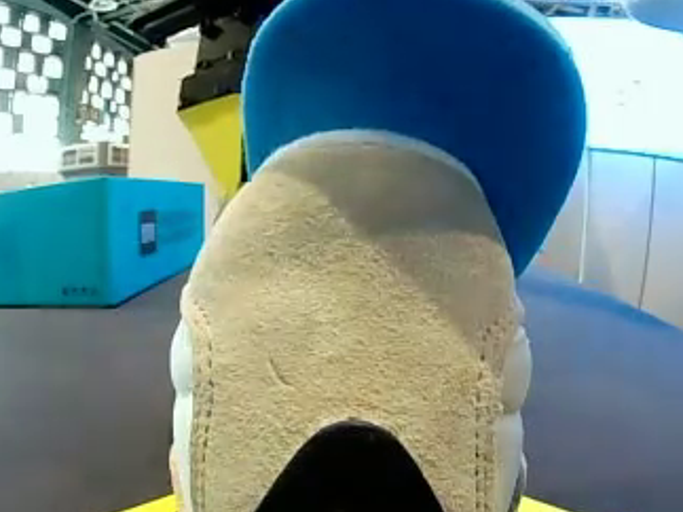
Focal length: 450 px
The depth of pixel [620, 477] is 15.6cm.
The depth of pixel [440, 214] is 7.9cm.
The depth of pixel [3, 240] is 42.2cm.
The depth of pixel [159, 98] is 251.6cm.
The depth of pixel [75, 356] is 29.4cm.
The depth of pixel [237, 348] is 7.3cm.
